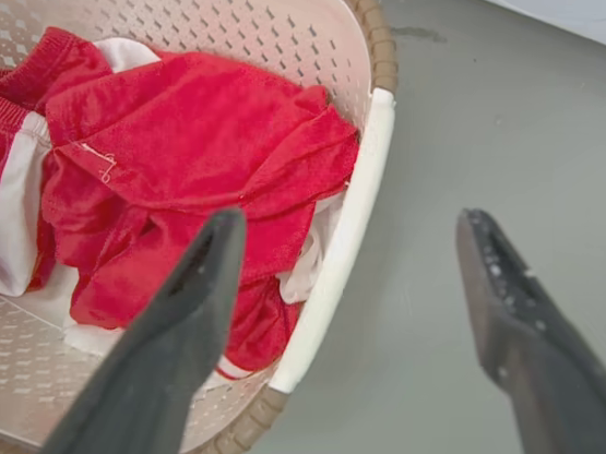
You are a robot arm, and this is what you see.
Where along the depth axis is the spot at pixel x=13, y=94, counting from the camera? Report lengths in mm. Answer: 361 mm
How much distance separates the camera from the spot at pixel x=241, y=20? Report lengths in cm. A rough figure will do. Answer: 31 cm
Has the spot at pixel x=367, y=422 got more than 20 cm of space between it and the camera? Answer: yes
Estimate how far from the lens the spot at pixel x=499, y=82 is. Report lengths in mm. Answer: 382 mm
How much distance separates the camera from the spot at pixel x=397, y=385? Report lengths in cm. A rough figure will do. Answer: 35 cm
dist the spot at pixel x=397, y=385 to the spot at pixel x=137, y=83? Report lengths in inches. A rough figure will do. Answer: 10 in
